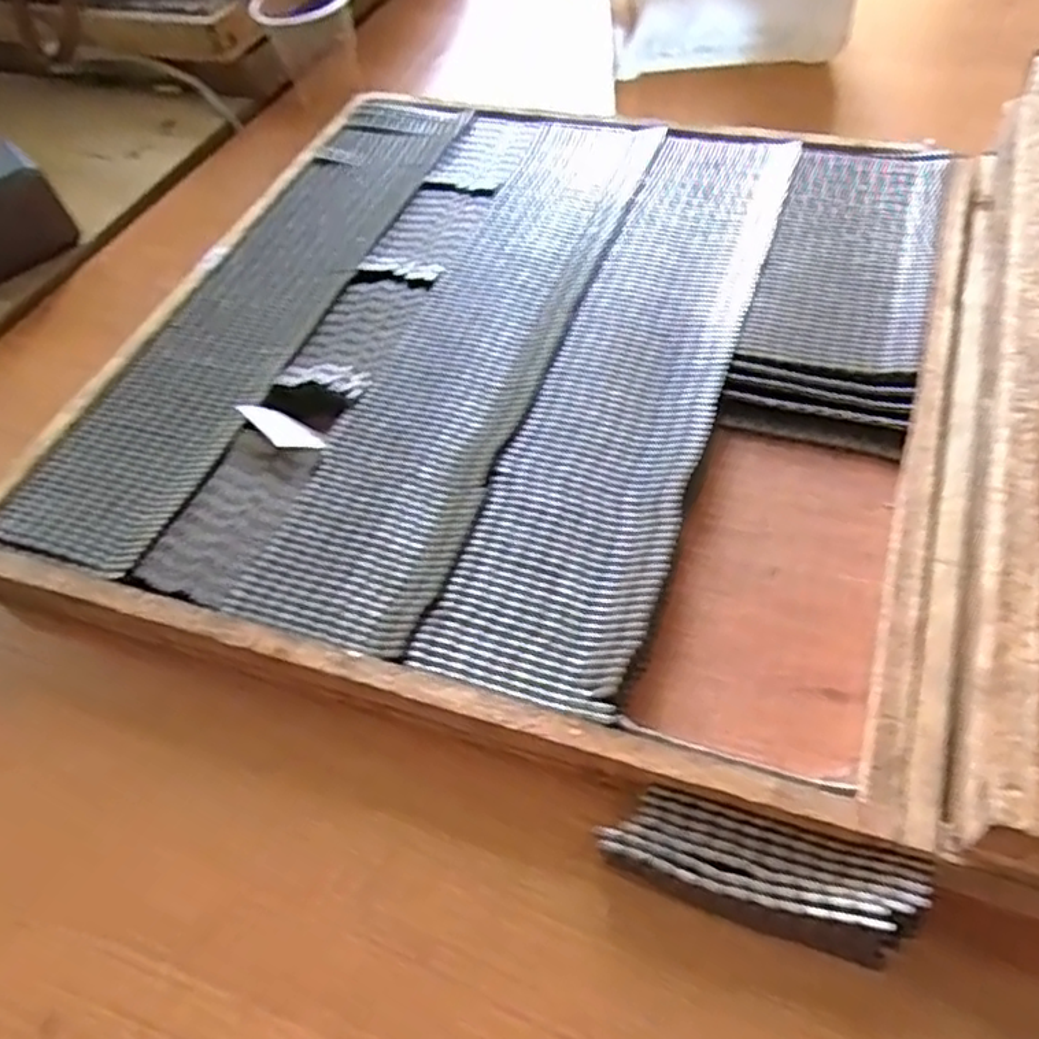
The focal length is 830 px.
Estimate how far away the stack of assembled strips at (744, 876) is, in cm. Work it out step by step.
Edges: (598, 829), (920, 921)
Actual size ≈ 10.9 cm
Size in the image = √((920 - 598)² + (921 - 829)²) = 335 px
Depth = focal length × actual size / size in the image = 830 × 10.9 / 335 = 27.0 cm
